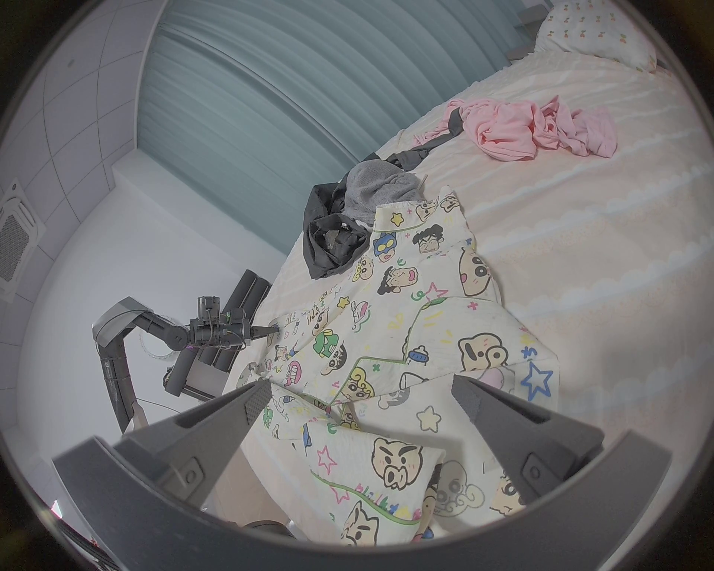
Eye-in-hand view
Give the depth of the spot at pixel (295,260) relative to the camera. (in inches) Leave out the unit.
33.6
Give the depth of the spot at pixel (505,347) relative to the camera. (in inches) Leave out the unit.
4.8
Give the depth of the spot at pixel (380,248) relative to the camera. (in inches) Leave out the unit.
12.7
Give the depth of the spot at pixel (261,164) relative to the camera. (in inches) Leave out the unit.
59.8
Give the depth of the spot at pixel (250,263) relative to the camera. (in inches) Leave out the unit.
87.4
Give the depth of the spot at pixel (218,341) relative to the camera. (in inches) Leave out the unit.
15.7
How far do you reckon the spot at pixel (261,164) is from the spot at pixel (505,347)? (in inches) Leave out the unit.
82.9
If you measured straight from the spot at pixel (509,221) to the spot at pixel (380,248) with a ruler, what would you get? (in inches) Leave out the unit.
7.8
